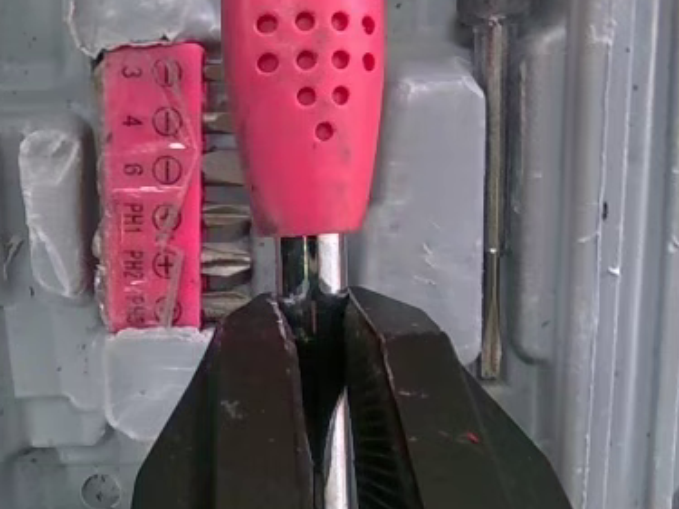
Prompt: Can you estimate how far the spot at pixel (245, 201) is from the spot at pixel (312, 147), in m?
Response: 0.03

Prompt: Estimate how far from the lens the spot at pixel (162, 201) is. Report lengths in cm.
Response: 11

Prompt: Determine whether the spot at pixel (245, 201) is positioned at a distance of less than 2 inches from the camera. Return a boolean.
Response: false

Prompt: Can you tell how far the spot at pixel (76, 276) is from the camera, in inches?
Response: 5

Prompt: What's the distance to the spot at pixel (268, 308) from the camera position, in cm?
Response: 9

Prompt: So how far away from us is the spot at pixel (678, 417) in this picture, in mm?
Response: 129

